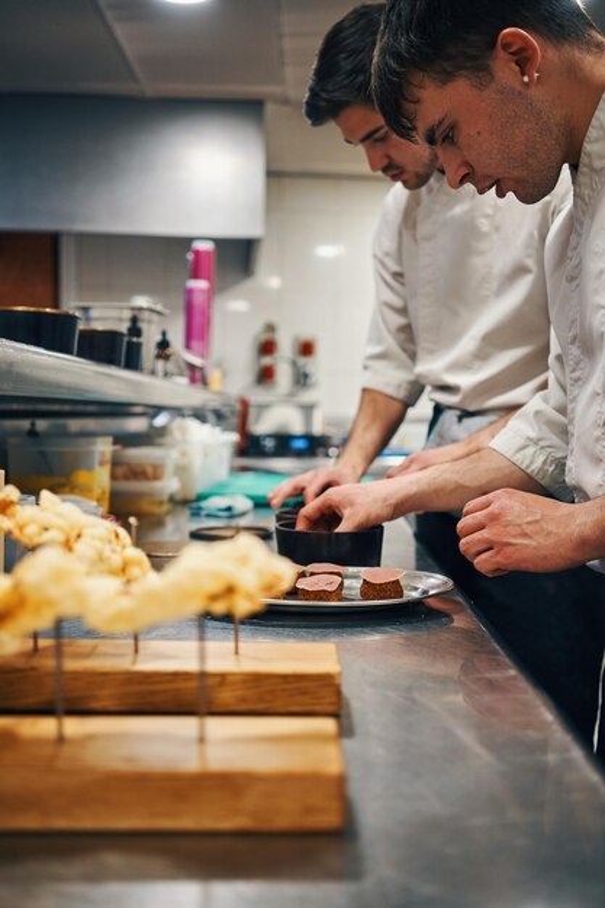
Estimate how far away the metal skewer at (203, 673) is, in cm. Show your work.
Opposite edges: (202, 616), (202, 745)
Physical size ≈ 8.6 cm
Size in the image = 745 − 616 = 129 px
Focal length ≈ 970 px
Depth = focal length × physical size / size in the image = 970 × 8.6 / 129 = 64.7 cm
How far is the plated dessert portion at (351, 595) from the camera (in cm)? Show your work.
Opposite edges: (266, 610), (452, 584)
Physical size ≈ 22.3 cm
Size in the image = √((452 − 266)² + (610 − 584)²) = 188 px
Depth = focal length × physical size / size in the image = 970 × 22.3 / 188 = 115.1 cm
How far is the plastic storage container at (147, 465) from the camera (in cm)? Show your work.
Opposite edges: (112, 463), (175, 463)
Physical size ≈ 14.8 cm
Size in the image = 175 − 112 = 63 px
Depth = focal length × physical size / size in the image = 970 × 14.8 / 63 = 227.9 cm
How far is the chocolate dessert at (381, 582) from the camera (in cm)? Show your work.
Opposite edges: (359, 588), (403, 588)
Physical size ≈ 5.2 cm
Size in the image = 403 − 359 = 44 px
Depth = focal length × physical size / size in the image = 970 × 5.2 / 44 = 114.6 cm
